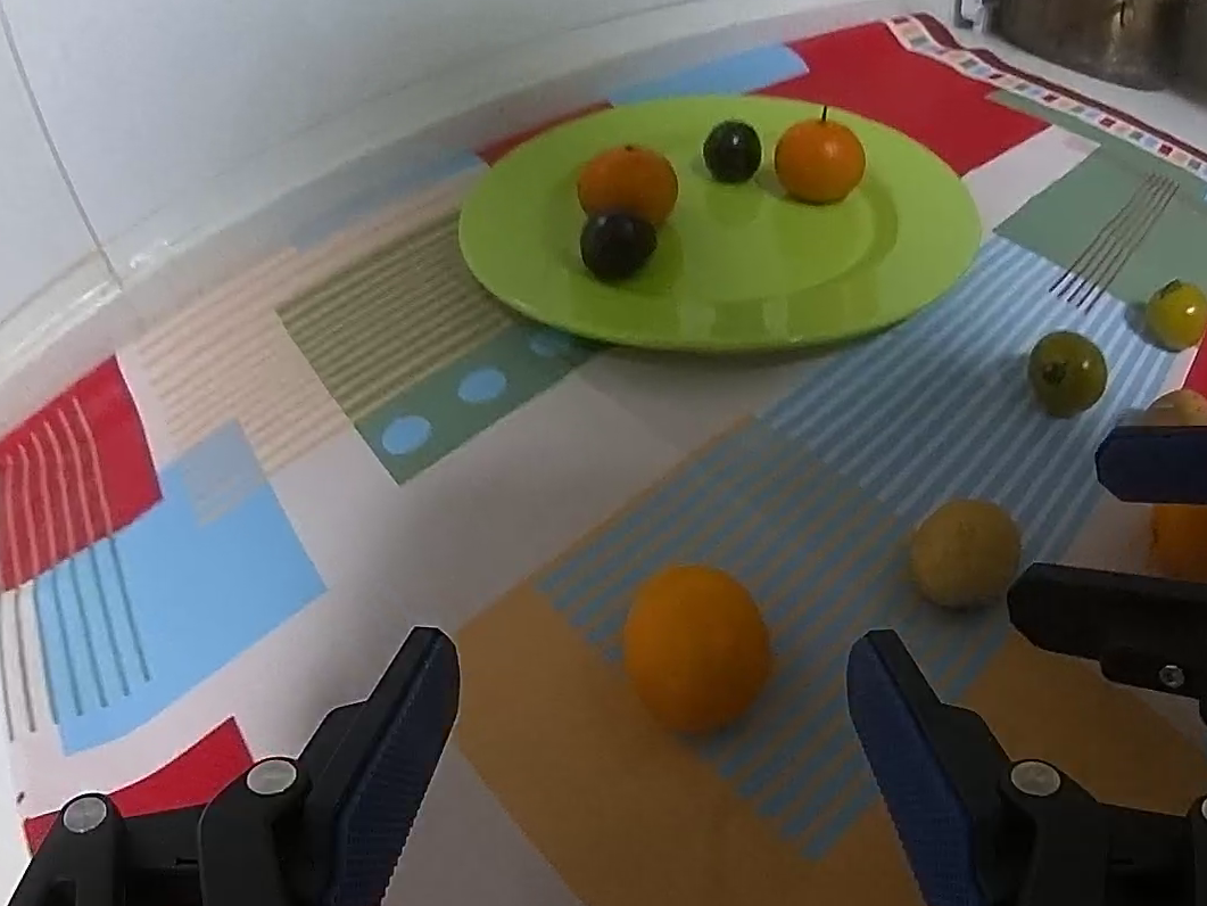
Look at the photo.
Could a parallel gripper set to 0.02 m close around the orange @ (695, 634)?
no
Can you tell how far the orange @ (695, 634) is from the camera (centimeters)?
13.9
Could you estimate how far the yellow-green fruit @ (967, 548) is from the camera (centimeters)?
15.4
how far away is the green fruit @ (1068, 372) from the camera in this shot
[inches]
7.6
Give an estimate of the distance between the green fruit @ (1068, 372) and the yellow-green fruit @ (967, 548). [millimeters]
84
